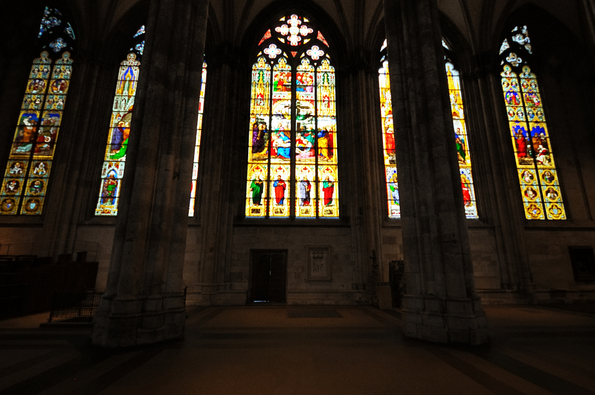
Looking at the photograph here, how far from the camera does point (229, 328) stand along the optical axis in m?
6.18

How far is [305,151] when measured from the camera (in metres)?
12.6

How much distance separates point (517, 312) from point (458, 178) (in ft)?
19.3

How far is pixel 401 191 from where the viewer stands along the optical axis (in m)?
6.04

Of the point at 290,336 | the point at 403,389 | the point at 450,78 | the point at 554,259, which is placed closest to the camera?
the point at 403,389

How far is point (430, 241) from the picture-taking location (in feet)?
18.0

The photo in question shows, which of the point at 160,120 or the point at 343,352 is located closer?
the point at 343,352

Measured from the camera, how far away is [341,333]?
5724mm

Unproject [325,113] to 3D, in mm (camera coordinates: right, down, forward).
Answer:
(1292, -3786, 13205)

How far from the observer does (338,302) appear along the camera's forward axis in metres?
10.9

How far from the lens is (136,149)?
541 cm

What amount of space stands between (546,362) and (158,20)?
345 inches

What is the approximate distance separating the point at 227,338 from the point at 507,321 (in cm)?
669

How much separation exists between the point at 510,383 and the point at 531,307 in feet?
30.2

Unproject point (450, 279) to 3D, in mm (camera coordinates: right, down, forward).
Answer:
(2738, 1475, 5168)

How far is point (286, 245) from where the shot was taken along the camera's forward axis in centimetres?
1152

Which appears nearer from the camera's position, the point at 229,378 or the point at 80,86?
the point at 229,378

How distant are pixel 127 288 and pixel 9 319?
4.98 metres

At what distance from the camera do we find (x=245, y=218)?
1178 centimetres

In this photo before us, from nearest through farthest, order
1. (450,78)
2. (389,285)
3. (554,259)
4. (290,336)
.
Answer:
1. (290,336)
2. (389,285)
3. (554,259)
4. (450,78)

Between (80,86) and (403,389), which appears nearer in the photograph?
(403,389)

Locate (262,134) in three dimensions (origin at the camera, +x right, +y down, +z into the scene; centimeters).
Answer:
(-151, -274, 1270)

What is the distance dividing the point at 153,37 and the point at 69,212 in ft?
28.3
